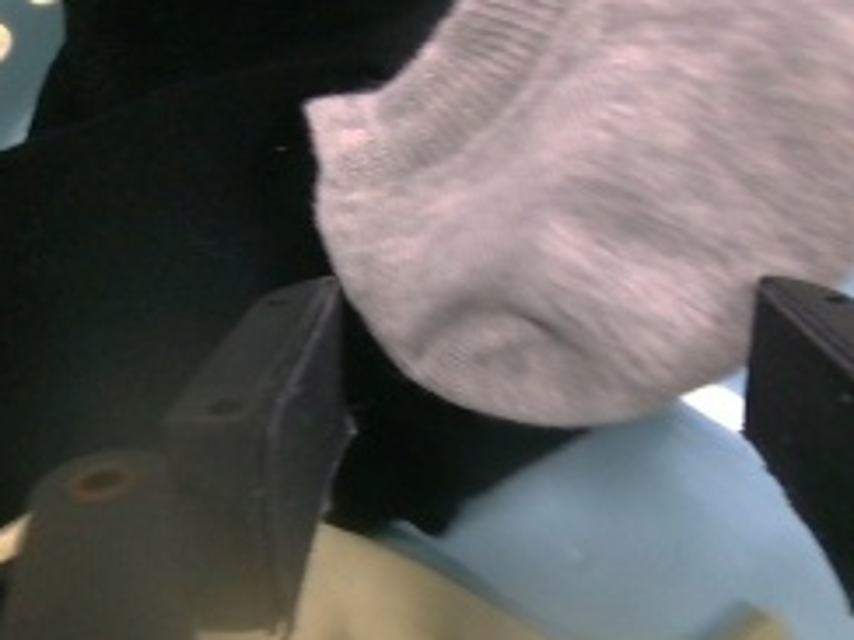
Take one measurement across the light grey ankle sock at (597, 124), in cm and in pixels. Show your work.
True size ~ 6.1 cm
Endpoints: (442, 23), (838, 281)
Apparent size = sqrt((838 - 442)**2 + (281 - 23)**2) = 473 px
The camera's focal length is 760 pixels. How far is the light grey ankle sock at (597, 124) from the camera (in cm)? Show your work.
Distance = focal length * true size / apparent size = 760 * 6.1 / 473 = 9.8 cm
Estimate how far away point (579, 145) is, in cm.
9.9
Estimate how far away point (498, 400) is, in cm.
10.2
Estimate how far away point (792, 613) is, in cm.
13.5
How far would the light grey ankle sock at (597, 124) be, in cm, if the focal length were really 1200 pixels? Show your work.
Distance = focal length * true size / apparent size = 1200 * 6.1 / 473 = 15.5 cm
